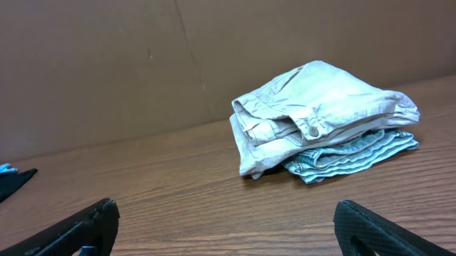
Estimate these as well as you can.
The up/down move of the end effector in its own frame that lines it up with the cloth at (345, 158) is 11.7 cm down.
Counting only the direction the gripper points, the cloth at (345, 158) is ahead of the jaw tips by 22.6 cm.
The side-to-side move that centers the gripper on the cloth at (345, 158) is 18.0 cm to the right.
